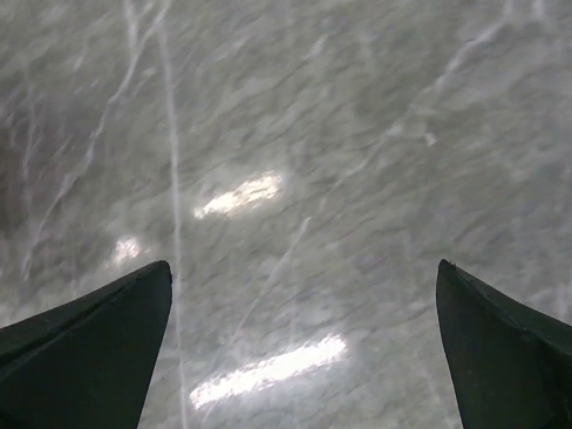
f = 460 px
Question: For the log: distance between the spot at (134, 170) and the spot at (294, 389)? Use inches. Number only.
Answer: 7

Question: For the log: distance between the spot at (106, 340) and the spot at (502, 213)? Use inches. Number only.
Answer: 9

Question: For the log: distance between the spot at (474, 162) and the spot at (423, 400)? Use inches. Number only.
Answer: 6

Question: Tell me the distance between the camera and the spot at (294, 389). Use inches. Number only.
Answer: 11

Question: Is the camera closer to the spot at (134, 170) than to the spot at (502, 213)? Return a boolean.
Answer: False

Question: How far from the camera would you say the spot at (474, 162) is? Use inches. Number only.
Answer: 10

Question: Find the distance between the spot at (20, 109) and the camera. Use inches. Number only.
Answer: 12

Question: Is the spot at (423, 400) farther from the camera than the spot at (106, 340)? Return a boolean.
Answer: True

